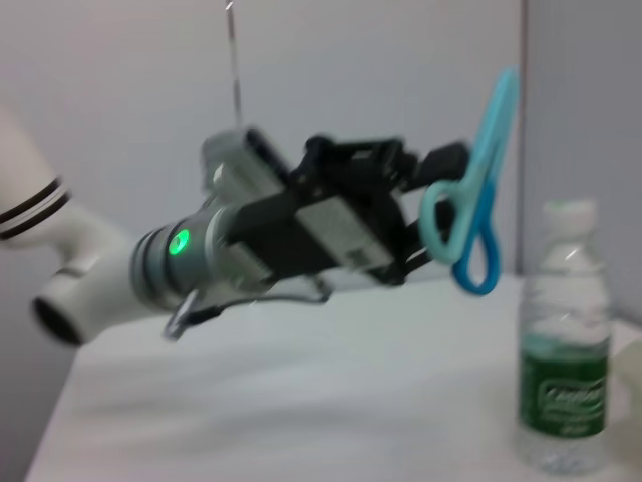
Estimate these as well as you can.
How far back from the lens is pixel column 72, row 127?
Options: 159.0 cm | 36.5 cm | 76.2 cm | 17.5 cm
76.2 cm
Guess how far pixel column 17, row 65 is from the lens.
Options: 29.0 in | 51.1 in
29.0 in
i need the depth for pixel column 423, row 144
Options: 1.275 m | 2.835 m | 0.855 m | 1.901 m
0.855 m
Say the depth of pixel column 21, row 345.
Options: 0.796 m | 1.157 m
0.796 m
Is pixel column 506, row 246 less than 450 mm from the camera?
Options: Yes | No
No
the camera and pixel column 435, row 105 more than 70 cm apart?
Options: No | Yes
Yes
